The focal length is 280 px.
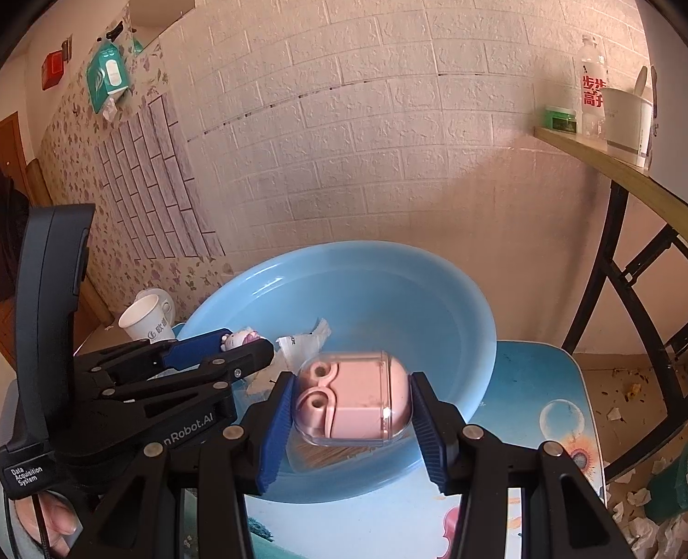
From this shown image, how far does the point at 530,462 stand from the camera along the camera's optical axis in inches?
2.22

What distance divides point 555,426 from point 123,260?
1.70 meters

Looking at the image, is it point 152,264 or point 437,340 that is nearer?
point 437,340

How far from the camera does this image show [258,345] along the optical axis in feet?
0.55

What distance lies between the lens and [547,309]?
2.088 feet

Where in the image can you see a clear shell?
(355, 402)

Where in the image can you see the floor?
[637, 480]

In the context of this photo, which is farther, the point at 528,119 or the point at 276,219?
the point at 276,219

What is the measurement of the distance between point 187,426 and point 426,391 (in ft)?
0.30

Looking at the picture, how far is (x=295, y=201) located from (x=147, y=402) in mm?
670

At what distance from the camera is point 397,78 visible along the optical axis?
46.0cm

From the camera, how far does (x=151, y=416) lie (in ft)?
0.28

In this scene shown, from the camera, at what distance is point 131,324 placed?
0.29 m

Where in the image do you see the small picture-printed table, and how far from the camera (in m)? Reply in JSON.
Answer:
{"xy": [535, 383], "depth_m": 0.214}

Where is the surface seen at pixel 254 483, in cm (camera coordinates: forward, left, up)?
(5.8, 2.5, -5.4)

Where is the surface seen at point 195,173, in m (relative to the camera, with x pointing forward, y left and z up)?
(0.733, 0.451, 0.332)

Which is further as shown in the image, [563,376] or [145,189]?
[145,189]

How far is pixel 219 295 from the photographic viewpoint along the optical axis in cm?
26.7

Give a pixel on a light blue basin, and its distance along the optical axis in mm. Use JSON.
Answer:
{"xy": [443, 282], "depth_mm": 233}

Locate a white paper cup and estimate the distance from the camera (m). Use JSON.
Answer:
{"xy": [146, 320], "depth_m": 0.302}

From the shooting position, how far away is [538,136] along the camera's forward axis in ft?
1.32

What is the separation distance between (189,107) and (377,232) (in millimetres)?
650
